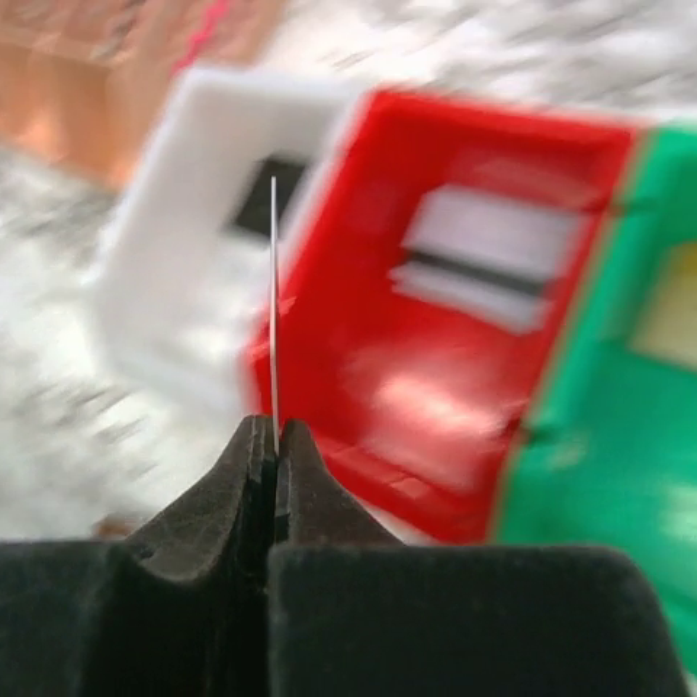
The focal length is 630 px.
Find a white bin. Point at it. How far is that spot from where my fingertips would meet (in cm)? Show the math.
Where the fingertips would meet: at (280, 432), depth ≈ 14.9 cm
White bin: at (254, 122), depth ≈ 36.4 cm
Ahead = object depth - fingertip depth = 36.4 - 14.9 = 21.5 cm
Right of the fingertips ≈ -2.3 cm
Down from the fingertips ≈ -15.2 cm
Straight-line distance = √(ahead² + right² + down²) = √(21.5² + (-2.3)² + (-15.2)²) = 26.4 cm
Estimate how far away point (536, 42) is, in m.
0.34
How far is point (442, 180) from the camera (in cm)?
32.7
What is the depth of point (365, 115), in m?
0.28
